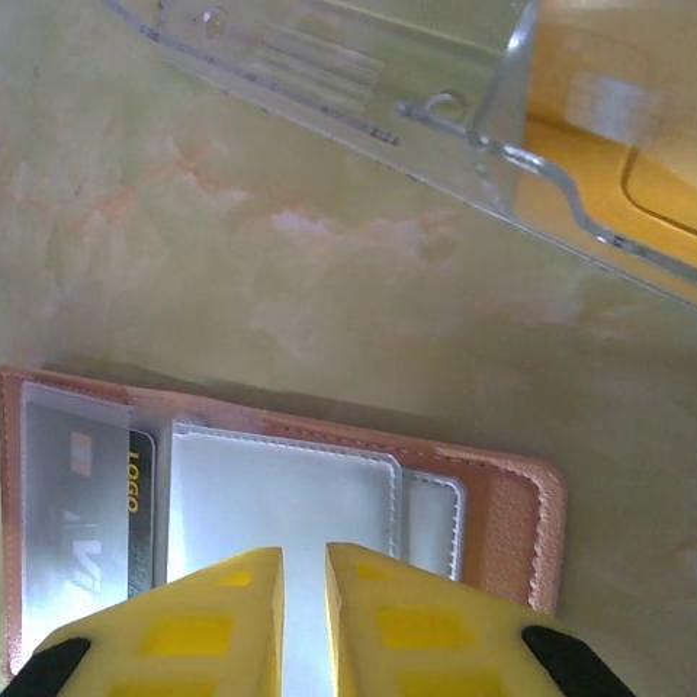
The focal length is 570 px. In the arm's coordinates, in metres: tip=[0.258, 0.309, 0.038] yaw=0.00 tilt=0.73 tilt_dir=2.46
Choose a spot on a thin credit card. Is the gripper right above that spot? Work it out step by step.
Thin credit card: pixel (87, 472)
Going straight down, the gripper lands at: (364, 535)
Offset right in the picture ≈ -0.078 m
Offset up in the picture ≈ 0.005 m
Picture right, in the arm's axes = (cos(yaw), sin(yaw)) = (cos(0.00), sin(0.00)) = (1.000, 0.000)
Picture up, in the arm's axes = (-sin(yaw), cos(yaw)) = (0.000, 1.000)
Move = offset right · picture right + offset up · picture up = -0.078 · (1.000, 0.000) + 0.005 · (0.000, 1.000) = (-0.078, 0.005) m
New position = tip + move = (0.258, 0.309) + (-0.078, 0.005) = (0.180, 0.314) m
Distance to move = √((-0.078)² + 0.005²) = 0.078 m
Lined up (within 0.02 m)? 0.078 ≥ 0.02, so no
